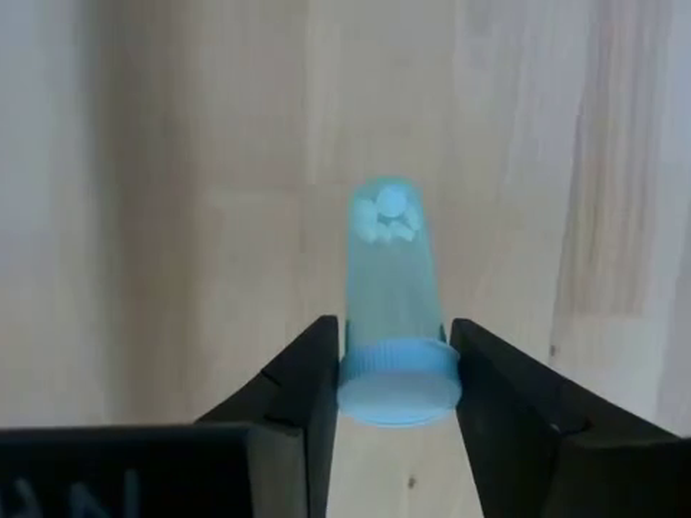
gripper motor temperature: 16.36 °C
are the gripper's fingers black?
yes, they're black
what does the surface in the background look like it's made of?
light-coloured wood
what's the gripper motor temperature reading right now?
16.36 °c
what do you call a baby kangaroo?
a joey
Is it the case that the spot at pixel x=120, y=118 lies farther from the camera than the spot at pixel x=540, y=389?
yes
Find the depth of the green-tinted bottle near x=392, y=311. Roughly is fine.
about 10 centimeters
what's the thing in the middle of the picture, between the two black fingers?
it's a translucent bluish-green pill bottle with a ridged cap.
